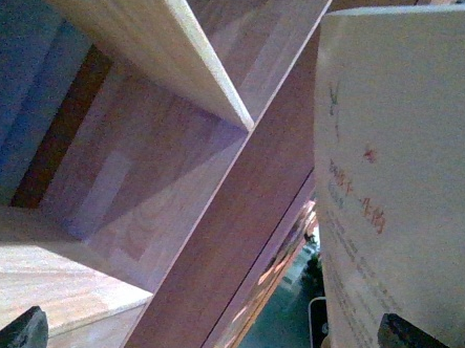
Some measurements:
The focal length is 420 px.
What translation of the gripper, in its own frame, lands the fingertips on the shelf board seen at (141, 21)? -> left by 40 millimeters, up by 49 millimeters, forward by 365 millimeters
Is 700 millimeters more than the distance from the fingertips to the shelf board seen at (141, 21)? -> yes
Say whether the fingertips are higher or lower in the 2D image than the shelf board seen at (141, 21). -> lower
